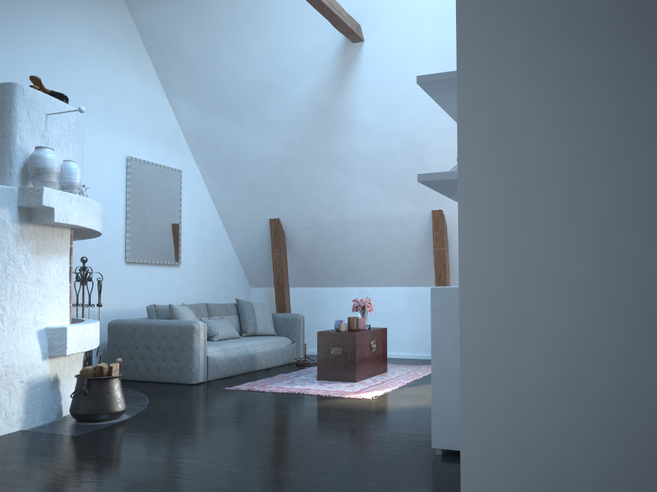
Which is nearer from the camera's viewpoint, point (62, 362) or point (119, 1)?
point (62, 362)

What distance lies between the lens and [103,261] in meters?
7.12

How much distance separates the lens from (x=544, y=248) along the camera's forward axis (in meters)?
1.32

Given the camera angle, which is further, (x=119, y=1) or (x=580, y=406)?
(x=119, y=1)

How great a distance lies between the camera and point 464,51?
5.33ft

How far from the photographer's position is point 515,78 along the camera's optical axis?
143cm

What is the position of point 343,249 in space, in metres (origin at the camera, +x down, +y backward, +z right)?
(0.05, -8.82, 0.19)

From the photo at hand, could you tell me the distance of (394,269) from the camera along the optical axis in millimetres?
8740

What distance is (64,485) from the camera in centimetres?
307

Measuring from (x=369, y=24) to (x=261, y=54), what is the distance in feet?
4.31

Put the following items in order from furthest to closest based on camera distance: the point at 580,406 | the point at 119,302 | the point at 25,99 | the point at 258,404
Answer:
the point at 119,302 → the point at 258,404 → the point at 25,99 → the point at 580,406

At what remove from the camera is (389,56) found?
6963mm

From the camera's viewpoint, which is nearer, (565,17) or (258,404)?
(565,17)

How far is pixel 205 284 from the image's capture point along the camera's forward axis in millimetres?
8797

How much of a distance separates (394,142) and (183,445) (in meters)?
4.66

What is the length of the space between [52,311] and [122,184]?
2953mm

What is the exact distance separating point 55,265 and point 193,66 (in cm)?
377

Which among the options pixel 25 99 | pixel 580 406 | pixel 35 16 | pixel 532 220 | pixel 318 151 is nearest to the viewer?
pixel 580 406

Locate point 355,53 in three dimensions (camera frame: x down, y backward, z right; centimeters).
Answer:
(-203, -706, 29)

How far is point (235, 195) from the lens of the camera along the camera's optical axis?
882 cm

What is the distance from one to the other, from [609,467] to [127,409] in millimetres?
4531

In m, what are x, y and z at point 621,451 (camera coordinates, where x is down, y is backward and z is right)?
(0.35, -1.12, 0.50)

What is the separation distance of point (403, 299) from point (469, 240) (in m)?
7.35
